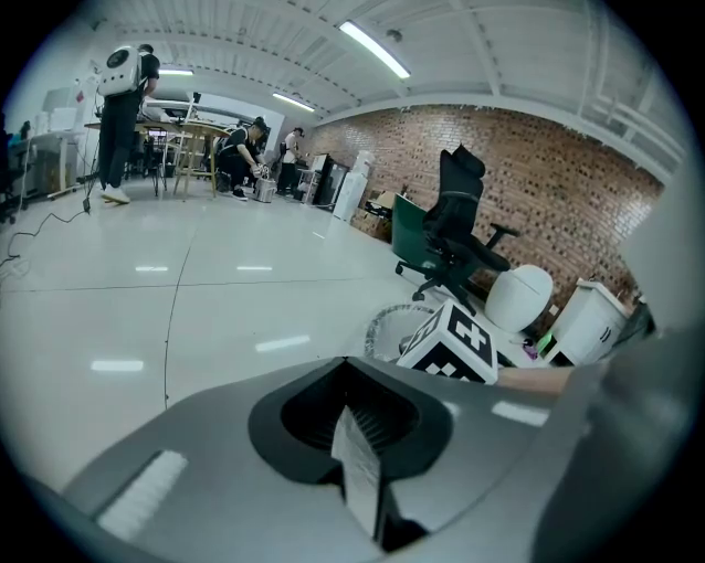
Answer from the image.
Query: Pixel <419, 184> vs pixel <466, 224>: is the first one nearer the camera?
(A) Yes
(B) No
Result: (B) No
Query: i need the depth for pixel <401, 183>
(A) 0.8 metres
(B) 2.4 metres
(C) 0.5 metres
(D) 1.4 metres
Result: (B) 2.4 metres
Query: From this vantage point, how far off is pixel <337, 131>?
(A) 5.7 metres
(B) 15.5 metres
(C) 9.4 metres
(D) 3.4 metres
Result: (D) 3.4 metres
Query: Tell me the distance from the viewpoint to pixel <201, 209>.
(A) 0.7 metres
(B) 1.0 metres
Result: (B) 1.0 metres
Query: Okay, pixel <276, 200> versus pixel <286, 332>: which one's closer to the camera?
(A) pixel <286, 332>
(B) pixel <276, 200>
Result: (A) pixel <286, 332>
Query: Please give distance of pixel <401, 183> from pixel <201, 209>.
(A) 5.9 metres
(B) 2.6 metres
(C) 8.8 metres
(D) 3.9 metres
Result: (B) 2.6 metres
